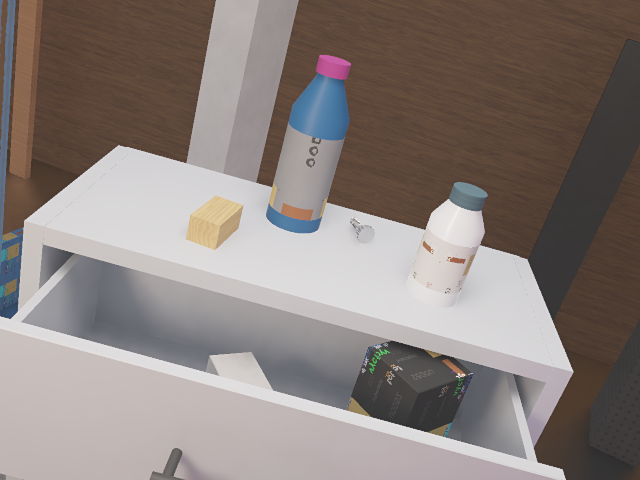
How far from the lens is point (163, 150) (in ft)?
12.019

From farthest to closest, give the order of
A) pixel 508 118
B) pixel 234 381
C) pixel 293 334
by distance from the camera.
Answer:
pixel 508 118 > pixel 293 334 > pixel 234 381

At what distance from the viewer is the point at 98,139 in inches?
147.15

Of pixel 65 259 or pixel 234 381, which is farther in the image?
pixel 65 259

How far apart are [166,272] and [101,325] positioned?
188mm

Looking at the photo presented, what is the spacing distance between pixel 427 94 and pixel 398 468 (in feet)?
9.495

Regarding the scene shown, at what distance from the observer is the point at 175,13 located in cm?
336.1

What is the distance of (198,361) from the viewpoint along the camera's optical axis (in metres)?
0.692

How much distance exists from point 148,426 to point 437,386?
0.224m

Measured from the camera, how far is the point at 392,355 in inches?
22.07

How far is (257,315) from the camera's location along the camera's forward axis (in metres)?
0.687

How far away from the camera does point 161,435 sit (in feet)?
1.589

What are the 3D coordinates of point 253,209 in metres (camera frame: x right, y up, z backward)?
(-0.067, 0.031, -0.684)

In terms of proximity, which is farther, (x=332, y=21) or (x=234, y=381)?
(x=332, y=21)

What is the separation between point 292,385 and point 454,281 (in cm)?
21.4

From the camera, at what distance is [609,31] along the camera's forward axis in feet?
9.560

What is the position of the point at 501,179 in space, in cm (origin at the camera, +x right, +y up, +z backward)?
(88.0, 29.3, -326.8)

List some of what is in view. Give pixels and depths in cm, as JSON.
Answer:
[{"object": "block", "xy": [214, 222], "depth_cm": 58.1}]
